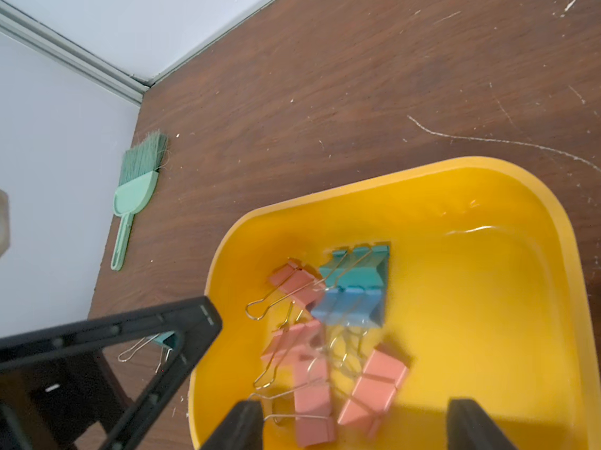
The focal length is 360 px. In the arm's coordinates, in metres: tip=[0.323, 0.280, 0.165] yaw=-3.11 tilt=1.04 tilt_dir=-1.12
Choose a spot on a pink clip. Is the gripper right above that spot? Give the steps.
Pink clip: pixel (384, 373)
Where the gripper would land: (486, 412)
Offset right in the image ~ -0.056 m
Offset up in the image ~ 0.021 m
Image right, in the arm's axes = (cos(yaw), sin(yaw)) = (cos(-3.11), sin(-3.11)) = (-1.000, -0.032)
Image up, in the arm's axes = (-sin(yaw), cos(yaw)) = (0.032, -1.000)
Move = offset right * image right + offset up * image up = -0.056 * (-1.000, -0.032) + 0.021 * (0.032, -1.000) = (0.057, -0.019) m
Target = tip + move = (0.323, 0.280) + (0.057, -0.019) = (0.380, 0.261) m
Distance to move = sqrt(0.057**2 + (-0.019)**2) = 0.060 m
Lined up (within 0.02 m)? 0.060 >= 0.02, so no
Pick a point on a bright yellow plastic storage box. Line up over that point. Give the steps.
Bright yellow plastic storage box: pixel (488, 309)
Where the gripper would land: (486, 412)
Offset right in the image ~ 0.011 m
Offset up in the image ~ 0.053 m
Image right, in the arm's axes = (cos(yaw), sin(yaw)) = (cos(-3.11), sin(-3.11)) = (-1.000, -0.032)
Image up, in the arm's axes = (-sin(yaw), cos(yaw)) = (0.032, -1.000)
Move = offset right * image right + offset up * image up = 0.011 * (-1.000, -0.032) + 0.053 * (0.032, -1.000) = (-0.009, -0.053) m
Target = tip + move = (0.323, 0.280) + (-0.009, -0.053) = (0.314, 0.227) m
Distance to move = sqrt((-0.009)**2 + (-0.053)**2) = 0.054 m
Lined up before the move (within 0.02 m)? 0.054 >= 0.02, so no
